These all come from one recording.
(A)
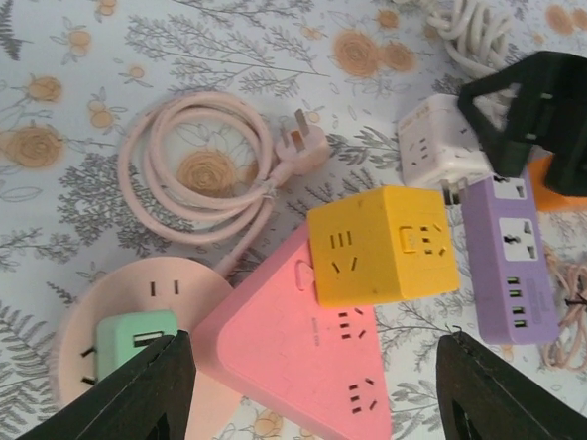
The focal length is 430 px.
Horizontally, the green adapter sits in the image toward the left.
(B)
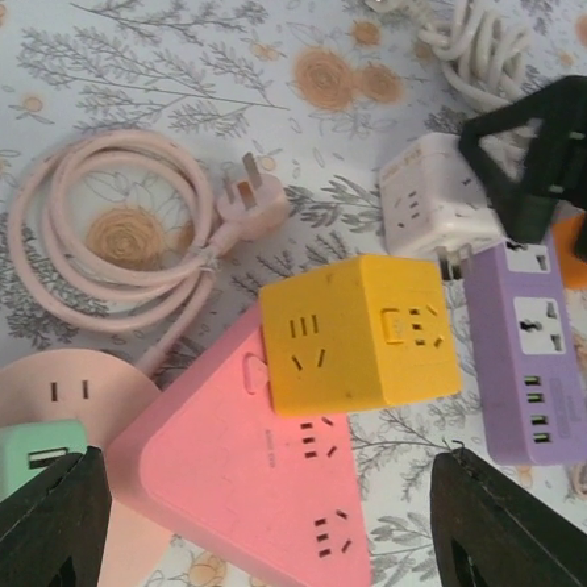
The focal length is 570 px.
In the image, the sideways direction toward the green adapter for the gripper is left.
